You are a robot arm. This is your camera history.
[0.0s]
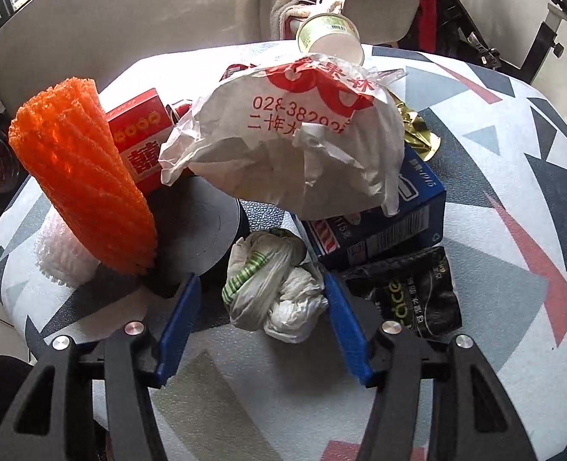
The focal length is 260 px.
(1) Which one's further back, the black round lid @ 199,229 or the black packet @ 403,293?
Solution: Farther: the black round lid
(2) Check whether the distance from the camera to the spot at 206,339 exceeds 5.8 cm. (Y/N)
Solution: Y
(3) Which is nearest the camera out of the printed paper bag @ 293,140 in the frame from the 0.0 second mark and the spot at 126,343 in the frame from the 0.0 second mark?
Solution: The spot at 126,343 in the frame from the 0.0 second mark, it seems.
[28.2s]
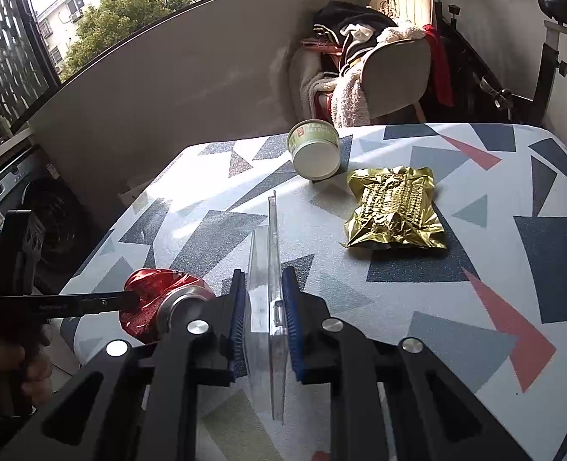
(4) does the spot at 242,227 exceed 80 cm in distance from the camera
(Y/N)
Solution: N
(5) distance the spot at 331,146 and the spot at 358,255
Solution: Approximately 15.7 cm.
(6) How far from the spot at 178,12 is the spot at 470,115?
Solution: Straight line: 138.7 cm.
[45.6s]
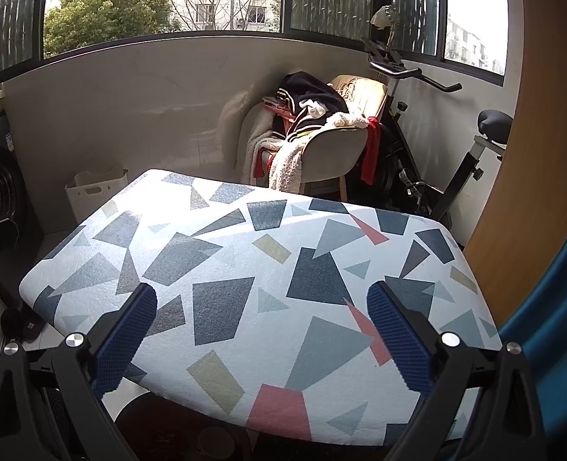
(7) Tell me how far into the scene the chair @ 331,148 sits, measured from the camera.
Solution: Around 100.6 cm.
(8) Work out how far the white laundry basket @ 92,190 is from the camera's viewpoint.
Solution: Maybe 98.6 cm.
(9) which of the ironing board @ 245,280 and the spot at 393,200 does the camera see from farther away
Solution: the spot at 393,200
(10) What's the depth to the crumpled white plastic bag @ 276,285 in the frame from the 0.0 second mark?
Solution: 11.4 cm.
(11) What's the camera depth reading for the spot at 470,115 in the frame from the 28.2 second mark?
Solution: I'd estimate 84.4 cm.
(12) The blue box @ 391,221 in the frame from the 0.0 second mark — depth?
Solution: Estimated at 12.1 cm.
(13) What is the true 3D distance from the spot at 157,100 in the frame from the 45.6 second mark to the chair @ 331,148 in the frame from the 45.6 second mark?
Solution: Best guess: 87.6 cm.
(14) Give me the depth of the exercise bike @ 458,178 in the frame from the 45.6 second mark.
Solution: Roughly 92.6 cm from the viewpoint.
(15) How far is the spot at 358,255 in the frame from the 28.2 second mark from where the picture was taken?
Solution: The spot at 358,255 in the frame from the 28.2 second mark sits about 27.5 cm away.
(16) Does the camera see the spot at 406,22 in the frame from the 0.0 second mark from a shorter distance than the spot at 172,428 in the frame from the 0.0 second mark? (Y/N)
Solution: N
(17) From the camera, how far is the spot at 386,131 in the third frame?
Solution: Maybe 120.0 cm.
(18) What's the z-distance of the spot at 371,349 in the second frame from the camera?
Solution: That's 7.0 cm.
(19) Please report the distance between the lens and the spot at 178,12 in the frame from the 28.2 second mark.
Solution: 81.2 cm from the camera.
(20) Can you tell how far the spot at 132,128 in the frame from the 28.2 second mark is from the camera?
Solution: Maybe 105.1 cm.
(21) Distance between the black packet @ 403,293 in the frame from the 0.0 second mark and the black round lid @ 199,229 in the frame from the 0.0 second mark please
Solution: It's about 12.6 cm.
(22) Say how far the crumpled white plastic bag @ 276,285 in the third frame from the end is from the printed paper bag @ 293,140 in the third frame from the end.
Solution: About 6.3 cm.
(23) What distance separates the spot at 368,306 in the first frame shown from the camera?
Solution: That's 9.3 cm.
